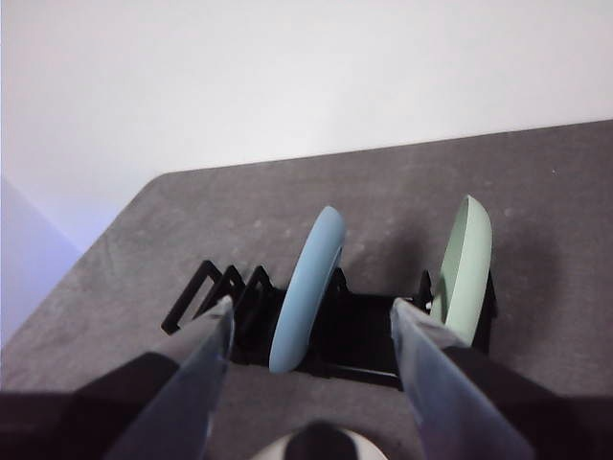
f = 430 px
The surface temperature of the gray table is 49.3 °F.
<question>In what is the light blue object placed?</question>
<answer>In the black rack.</answer>
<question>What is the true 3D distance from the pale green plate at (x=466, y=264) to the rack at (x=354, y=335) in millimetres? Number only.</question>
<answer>244</answer>
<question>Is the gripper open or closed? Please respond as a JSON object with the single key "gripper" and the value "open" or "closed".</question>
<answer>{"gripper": "open"}</answer>
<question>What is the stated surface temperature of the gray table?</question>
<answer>The stated surface temperature of the gray table is 49.3 °F.</answer>
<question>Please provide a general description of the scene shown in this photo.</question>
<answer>A black rack stands on a dark gray surface and holds a light blue plate and a pale green plate, both upright. A pale wall or background is visible behind the surface. Parts of a gripper appear blurred in the foreground.</answer>
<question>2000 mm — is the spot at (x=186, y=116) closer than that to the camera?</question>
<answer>yes</answer>
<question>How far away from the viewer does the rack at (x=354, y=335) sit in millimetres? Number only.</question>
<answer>541</answer>
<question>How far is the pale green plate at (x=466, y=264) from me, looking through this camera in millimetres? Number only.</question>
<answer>332</answer>
